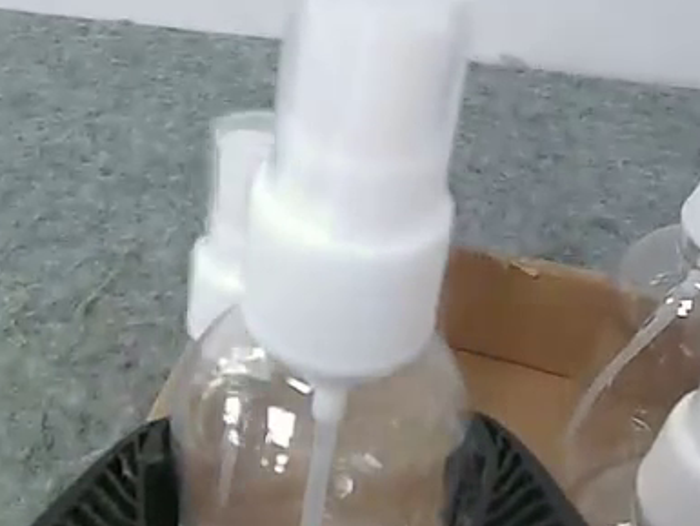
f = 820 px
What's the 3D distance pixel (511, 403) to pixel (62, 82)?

Roughly 0.261 m.

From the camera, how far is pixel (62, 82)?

Roughly 0.391 m.

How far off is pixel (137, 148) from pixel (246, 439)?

Roughly 0.274 m.

